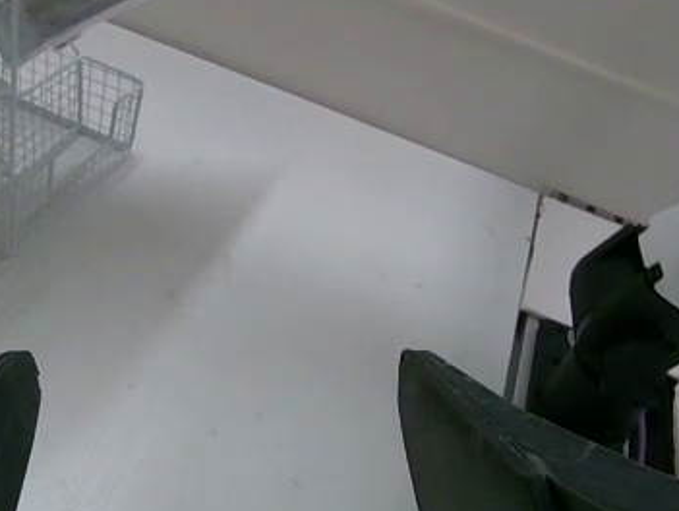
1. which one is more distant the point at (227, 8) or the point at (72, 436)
the point at (227, 8)
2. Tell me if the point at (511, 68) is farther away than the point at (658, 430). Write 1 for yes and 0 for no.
1
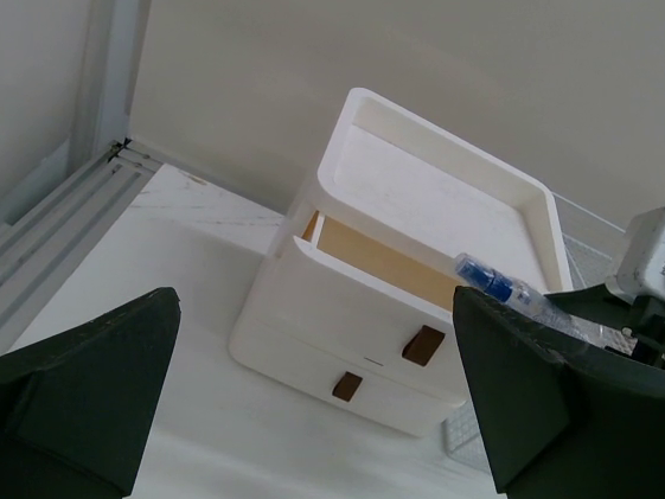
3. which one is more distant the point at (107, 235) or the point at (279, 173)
the point at (279, 173)
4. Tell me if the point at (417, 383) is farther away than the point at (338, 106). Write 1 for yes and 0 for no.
0
